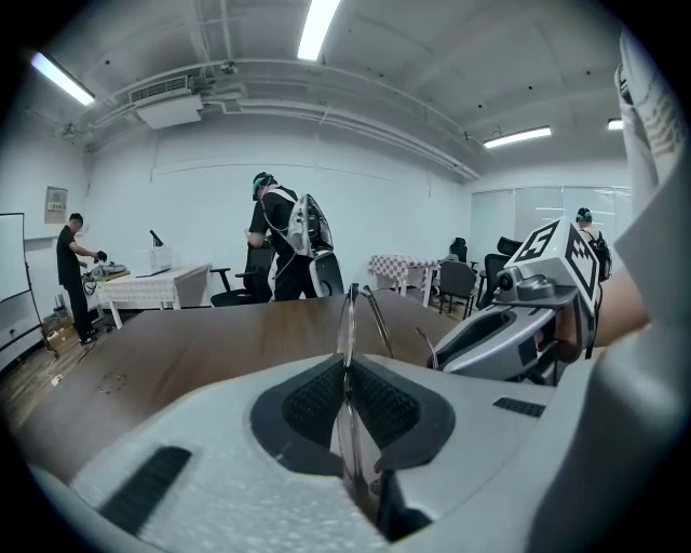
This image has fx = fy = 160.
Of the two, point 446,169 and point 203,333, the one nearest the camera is point 203,333.
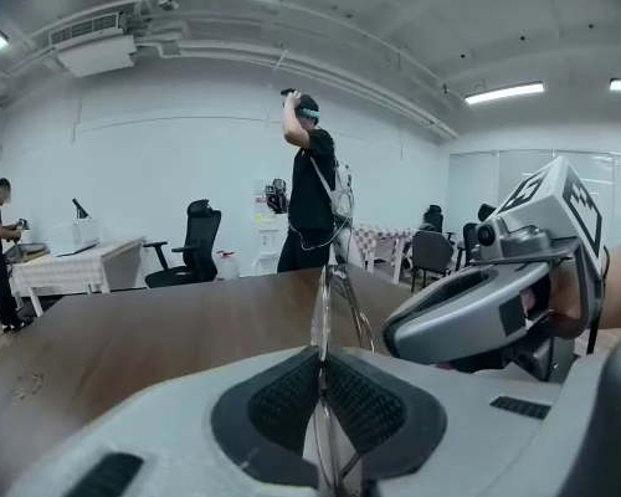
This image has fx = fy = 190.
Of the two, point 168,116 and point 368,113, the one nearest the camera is point 168,116.
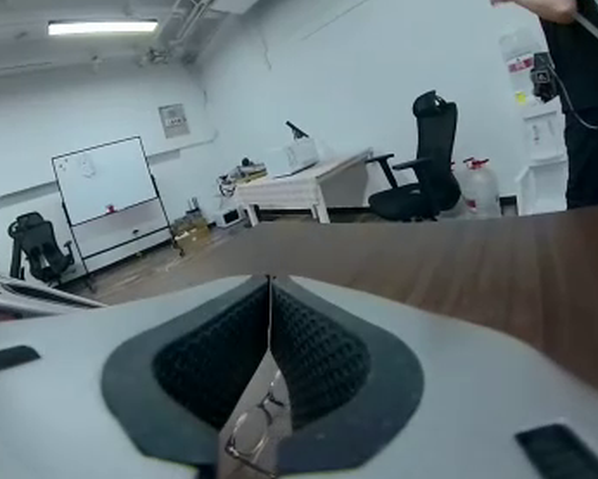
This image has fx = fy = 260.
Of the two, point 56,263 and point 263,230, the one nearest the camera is point 263,230.
